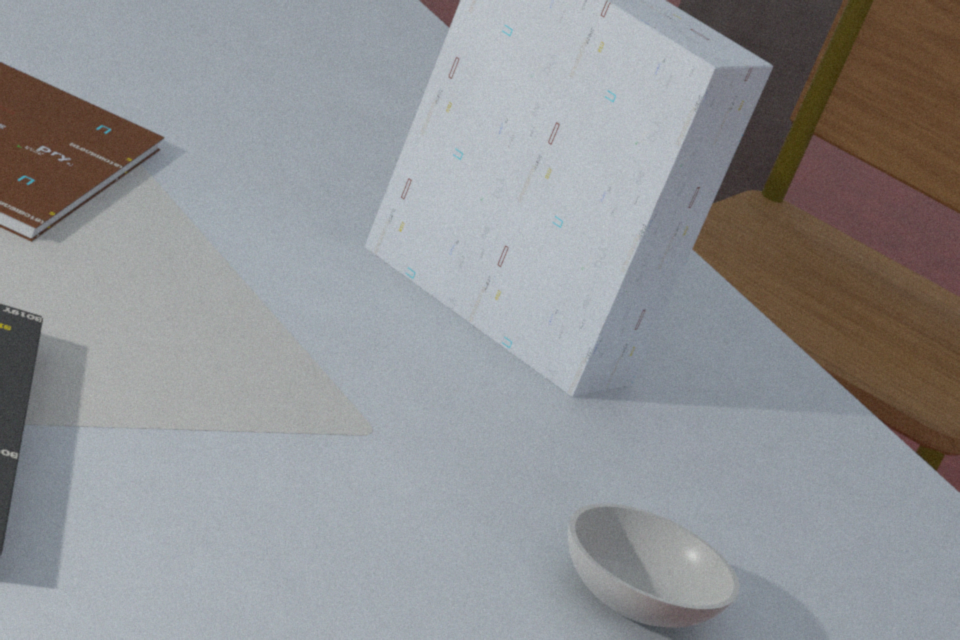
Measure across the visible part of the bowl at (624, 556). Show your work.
Real span ≈ 8.5 cm
Opposite edges: (568, 528), (726, 607)
Span in the image = √((726 − 568)² + (607 − 528)²) = 177 px
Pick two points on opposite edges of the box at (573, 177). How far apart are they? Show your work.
Real span ≈ 18.1 cm
Opposite edges: (418, 109), (697, 233)
Span in the image = √((697 − 418)² + (233 − 109)²) = 305 px
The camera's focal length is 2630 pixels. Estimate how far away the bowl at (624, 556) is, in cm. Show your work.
Depth = focal length × real span / span in the image = 2630 × 8.5 / 177 = 126.3 cm
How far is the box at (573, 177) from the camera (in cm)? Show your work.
Depth = focal length × real span / span in the image = 2630 × 18.1 / 305 = 156.1 cm
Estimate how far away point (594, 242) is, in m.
1.472
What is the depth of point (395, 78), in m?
1.877
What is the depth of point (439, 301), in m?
1.545
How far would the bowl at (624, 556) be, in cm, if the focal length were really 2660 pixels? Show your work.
Depth = focal length × real span / span in the image = 2660 × 8.5 / 177 = 127.7 cm
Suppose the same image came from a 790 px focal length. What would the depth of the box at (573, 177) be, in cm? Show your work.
Depth = focal length × real span / span in the image = 790 × 18.1 / 305 = 46.9 cm
